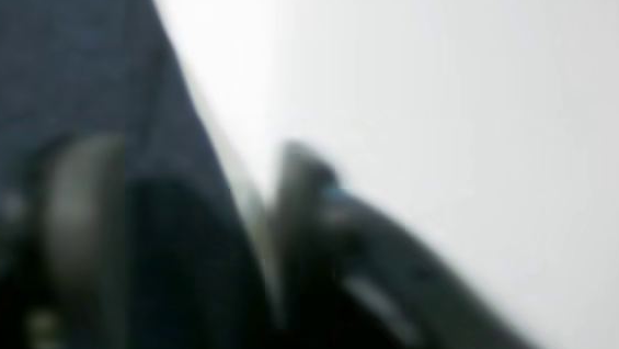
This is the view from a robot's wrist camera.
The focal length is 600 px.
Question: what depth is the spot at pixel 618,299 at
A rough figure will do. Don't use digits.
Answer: eleven centimetres

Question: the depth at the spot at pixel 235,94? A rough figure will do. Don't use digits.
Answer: twelve centimetres

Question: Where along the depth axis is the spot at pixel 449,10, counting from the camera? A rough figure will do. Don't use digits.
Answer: twelve centimetres

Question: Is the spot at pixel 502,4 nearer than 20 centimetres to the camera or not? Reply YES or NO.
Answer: YES

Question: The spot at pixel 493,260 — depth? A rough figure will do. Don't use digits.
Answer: eleven centimetres

